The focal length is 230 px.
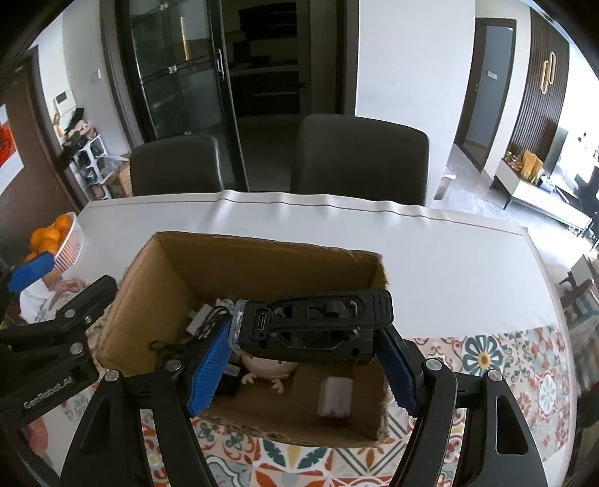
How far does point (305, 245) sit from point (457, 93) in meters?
1.324

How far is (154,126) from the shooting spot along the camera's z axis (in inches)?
48.29

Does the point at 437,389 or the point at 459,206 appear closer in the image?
the point at 437,389

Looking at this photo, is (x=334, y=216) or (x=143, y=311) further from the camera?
(x=334, y=216)

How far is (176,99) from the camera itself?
1.098 m

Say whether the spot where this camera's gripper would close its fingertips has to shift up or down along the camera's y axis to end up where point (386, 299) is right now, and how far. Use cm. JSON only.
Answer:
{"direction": "up", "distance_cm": 1.9}

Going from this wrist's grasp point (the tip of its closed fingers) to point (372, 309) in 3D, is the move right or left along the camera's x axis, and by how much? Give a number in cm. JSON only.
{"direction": "right", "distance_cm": 2.7}

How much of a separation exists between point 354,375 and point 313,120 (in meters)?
0.592

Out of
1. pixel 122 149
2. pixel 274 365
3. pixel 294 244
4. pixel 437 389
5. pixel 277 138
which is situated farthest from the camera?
pixel 277 138

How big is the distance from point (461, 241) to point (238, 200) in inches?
19.12

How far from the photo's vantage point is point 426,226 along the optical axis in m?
0.423

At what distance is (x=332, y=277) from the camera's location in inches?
8.59

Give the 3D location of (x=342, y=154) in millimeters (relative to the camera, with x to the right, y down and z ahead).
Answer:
(108, -278, 575)

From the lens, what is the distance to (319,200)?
0.470 m

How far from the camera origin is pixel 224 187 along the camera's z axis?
0.552 meters

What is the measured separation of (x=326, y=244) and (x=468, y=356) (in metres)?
0.306

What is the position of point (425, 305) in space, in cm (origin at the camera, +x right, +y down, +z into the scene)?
(19.0, 7.3, 31.9)

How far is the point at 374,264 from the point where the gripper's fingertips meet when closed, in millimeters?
92

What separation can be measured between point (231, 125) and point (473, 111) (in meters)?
3.228

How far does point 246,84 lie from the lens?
7.799ft

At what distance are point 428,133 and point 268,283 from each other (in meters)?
1.301

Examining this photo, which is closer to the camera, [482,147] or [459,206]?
[459,206]

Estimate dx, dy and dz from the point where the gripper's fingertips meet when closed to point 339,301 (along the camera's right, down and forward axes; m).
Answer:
(0.014, -0.019, -0.036)

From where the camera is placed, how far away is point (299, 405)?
231 mm

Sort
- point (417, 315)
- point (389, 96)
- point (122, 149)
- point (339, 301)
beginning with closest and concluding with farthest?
point (339, 301) < point (417, 315) < point (389, 96) < point (122, 149)

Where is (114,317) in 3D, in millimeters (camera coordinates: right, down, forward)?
(-175, 55, 156)

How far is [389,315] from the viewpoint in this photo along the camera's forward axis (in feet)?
0.280
